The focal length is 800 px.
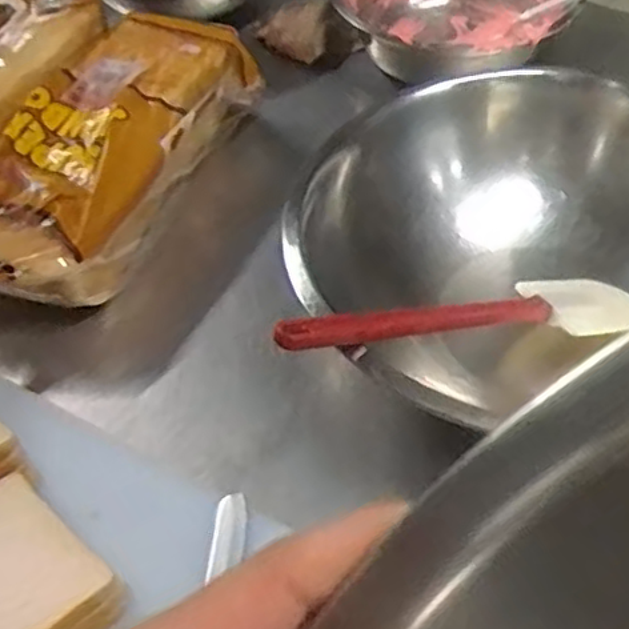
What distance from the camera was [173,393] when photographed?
654mm

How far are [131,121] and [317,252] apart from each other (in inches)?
8.24

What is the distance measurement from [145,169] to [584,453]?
0.622 metres

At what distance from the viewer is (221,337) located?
0.675 m

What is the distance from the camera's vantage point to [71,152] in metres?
0.718

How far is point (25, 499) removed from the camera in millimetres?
545

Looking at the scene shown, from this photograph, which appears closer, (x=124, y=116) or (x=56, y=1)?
(x=124, y=116)

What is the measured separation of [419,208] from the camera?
2.326ft

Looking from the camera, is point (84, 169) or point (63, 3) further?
point (63, 3)

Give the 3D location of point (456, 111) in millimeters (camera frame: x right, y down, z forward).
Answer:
(124, -178, 694)

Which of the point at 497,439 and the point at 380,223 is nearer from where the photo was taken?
the point at 497,439

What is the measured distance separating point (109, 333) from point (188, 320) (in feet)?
0.229

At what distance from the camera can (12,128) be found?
693 millimetres

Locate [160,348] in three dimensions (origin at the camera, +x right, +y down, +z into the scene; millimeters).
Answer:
(-133, 29, 696)

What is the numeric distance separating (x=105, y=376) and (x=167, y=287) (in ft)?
0.351

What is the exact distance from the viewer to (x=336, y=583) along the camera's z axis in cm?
15.8

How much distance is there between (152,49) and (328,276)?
0.300m

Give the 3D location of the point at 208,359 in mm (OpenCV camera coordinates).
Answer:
(-88, 37, 670)

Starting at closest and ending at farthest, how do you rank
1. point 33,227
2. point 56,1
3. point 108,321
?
1. point 33,227
2. point 108,321
3. point 56,1

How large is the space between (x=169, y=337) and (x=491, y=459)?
0.571 m

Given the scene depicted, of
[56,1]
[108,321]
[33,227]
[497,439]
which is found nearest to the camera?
[497,439]

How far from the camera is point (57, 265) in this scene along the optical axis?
2.133 ft

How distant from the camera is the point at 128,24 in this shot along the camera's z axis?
0.837 metres
